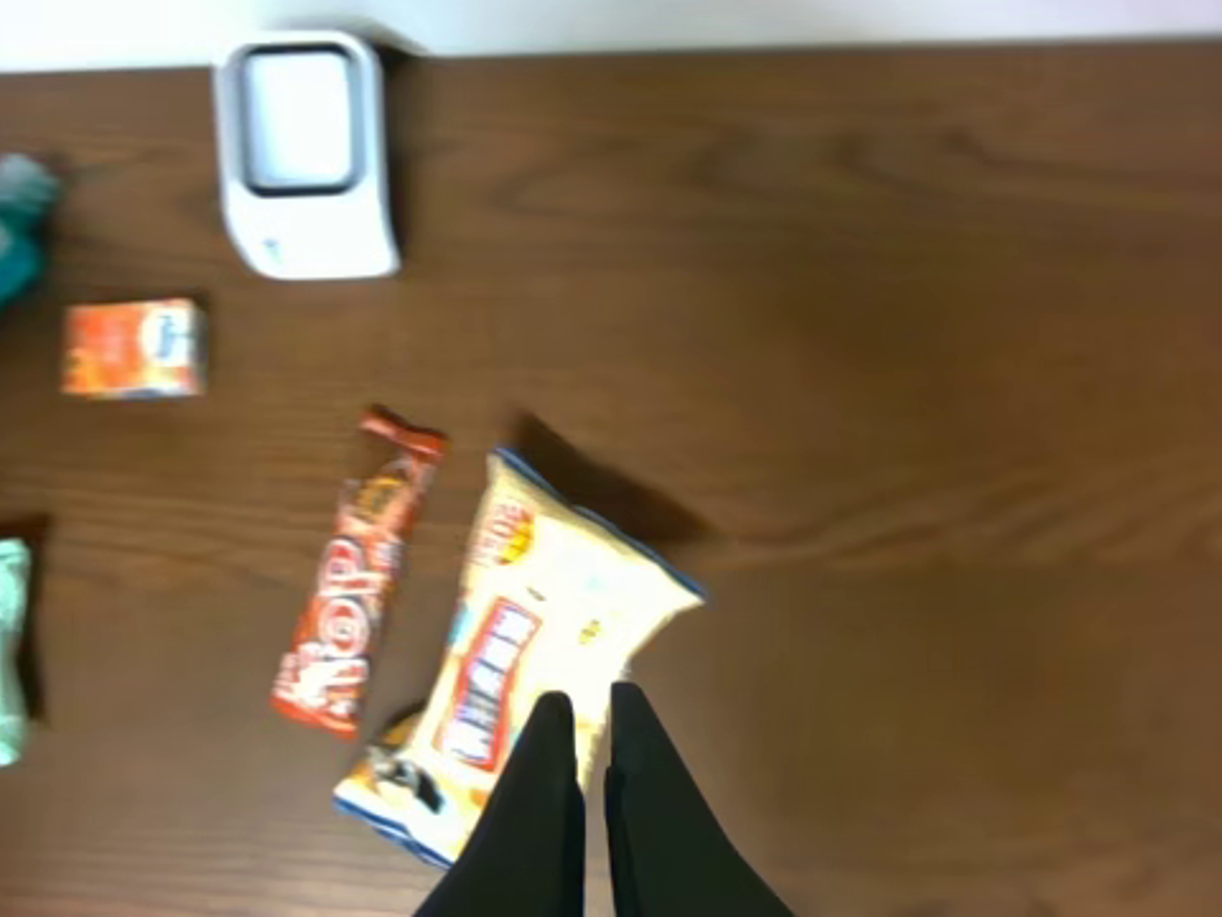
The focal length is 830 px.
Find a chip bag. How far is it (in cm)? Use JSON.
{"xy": [571, 594], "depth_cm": 42.8}
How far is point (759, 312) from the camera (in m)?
0.521
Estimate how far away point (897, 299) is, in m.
0.521
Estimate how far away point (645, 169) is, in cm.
54.3
